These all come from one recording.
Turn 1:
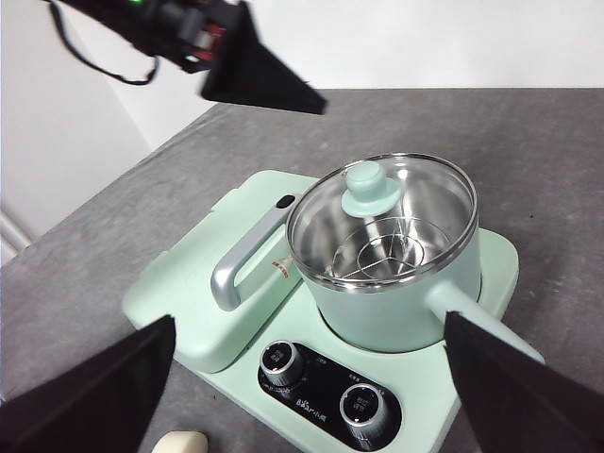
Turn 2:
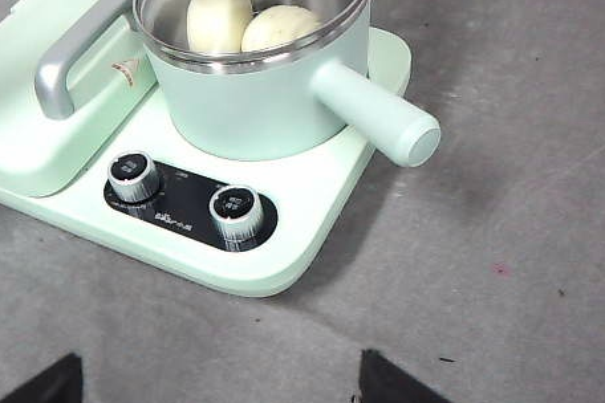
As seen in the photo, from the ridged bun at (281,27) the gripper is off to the left.
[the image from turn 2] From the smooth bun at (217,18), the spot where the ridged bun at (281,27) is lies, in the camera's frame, 4cm right, 1cm down and 2cm back.
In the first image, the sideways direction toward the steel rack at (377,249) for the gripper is right.
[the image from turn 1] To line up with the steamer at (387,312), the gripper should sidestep right.
